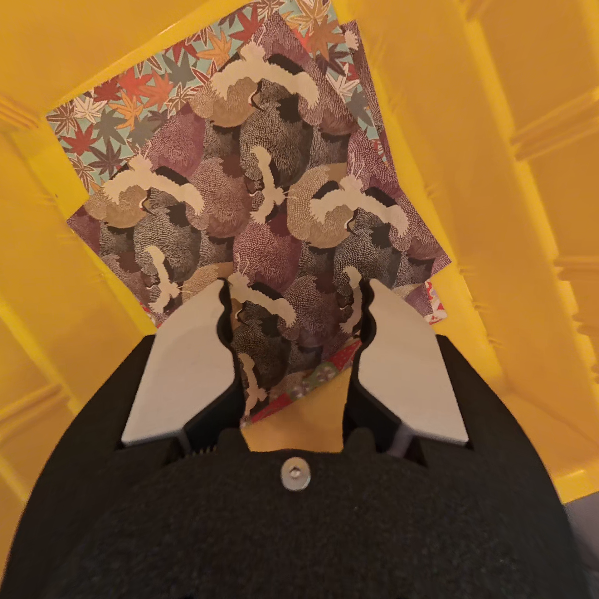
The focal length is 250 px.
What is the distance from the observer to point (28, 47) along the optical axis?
0.105m

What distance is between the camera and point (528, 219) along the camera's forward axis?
0.089 metres

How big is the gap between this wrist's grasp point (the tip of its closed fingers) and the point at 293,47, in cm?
11.6

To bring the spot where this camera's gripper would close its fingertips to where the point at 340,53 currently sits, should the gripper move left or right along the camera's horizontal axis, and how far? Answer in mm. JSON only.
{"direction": "right", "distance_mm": 22}

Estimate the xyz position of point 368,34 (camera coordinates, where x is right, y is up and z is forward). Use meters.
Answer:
(0.033, 0.125, 0.119)

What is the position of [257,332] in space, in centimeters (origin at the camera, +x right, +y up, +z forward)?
(-2.5, -1.9, 14.8)

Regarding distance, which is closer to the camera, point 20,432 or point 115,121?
point 20,432

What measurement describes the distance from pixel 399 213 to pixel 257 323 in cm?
10.0

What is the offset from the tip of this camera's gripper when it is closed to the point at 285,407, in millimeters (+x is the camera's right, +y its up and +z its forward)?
(-7, -78, 16)

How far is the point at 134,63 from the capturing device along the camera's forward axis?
0.125 m

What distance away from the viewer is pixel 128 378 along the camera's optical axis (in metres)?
0.073

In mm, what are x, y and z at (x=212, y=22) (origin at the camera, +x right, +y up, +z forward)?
(-42, 134, 122)

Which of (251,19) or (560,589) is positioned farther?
(251,19)

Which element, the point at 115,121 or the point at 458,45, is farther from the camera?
the point at 115,121

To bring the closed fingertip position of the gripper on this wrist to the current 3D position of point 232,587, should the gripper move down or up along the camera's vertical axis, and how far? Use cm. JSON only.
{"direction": "down", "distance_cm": 5.2}

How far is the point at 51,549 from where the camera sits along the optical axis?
0.043 meters

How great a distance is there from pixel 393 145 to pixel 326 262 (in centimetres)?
7.0

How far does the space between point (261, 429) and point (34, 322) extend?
0.127 metres

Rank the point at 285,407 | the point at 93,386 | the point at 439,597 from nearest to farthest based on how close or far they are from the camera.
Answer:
the point at 439,597, the point at 93,386, the point at 285,407

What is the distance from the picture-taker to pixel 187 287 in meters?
0.145

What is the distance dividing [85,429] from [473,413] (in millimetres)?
95

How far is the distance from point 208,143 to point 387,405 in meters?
0.147

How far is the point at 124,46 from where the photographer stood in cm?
12.0

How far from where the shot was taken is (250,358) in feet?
0.494

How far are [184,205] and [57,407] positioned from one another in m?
0.108

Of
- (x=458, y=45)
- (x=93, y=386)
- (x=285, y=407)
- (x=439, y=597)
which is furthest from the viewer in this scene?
(x=285, y=407)

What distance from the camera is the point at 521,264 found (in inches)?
3.96
